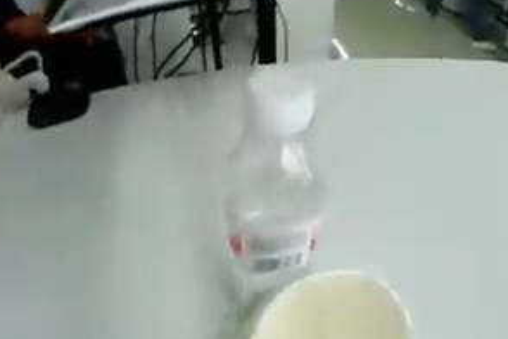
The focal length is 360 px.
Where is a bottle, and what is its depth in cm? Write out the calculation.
Position in the image: (277, 191)
Edges: (228, 185), (322, 185)
Apparent size = 322 − 228 = 94 px
Real size ≈ 5.0 cm
Distance from the camera = focal length × real size ÷ apparent size = 360 × 5.0 ÷ 94 = 19.1 cm
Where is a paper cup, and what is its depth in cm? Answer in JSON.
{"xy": [342, 326], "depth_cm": 12.8}
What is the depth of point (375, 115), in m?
0.441
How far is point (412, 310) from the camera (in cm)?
26.1
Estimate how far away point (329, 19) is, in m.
1.845
